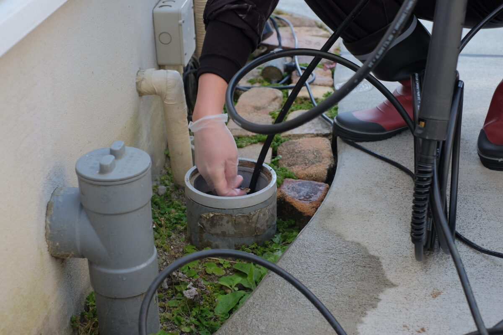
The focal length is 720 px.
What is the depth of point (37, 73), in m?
1.120
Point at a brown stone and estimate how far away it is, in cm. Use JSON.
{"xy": [300, 38], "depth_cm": 271.6}
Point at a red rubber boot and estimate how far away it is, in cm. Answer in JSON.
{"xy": [375, 119], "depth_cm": 171.8}
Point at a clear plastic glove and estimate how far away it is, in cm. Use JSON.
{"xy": [216, 155], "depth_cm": 130.0}
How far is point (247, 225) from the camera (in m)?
1.434
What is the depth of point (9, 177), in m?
1.059
